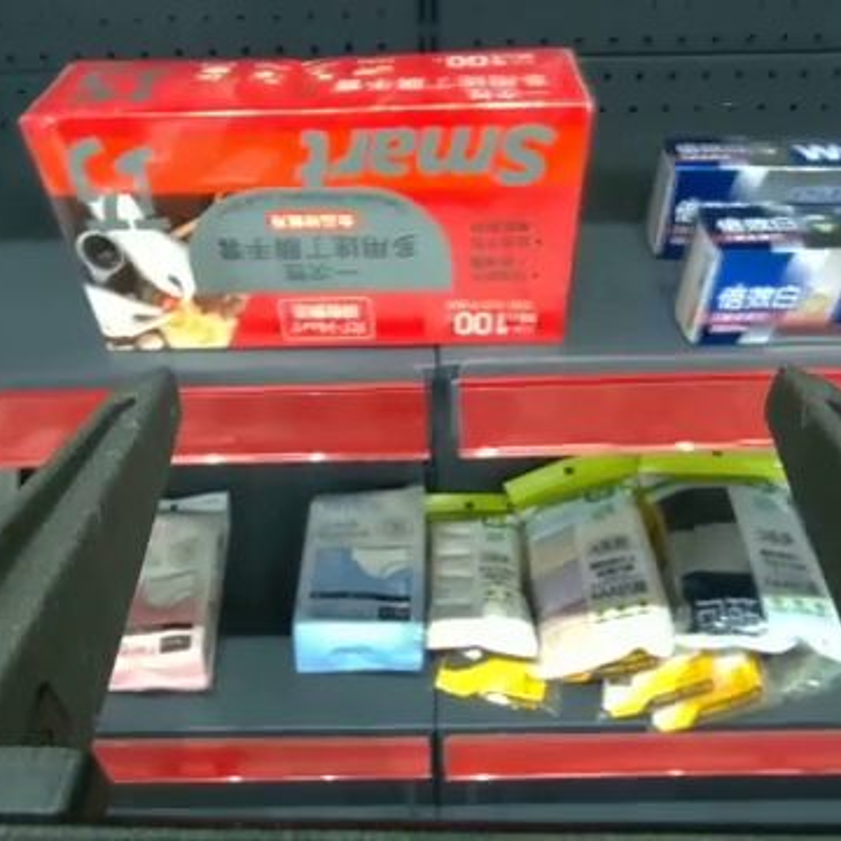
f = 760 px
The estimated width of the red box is 13.2 cm.
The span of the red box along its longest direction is 23.4 cm.
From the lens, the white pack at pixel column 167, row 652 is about 69.0 cm away.
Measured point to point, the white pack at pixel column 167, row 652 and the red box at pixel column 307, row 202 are 50.3 cm apart.
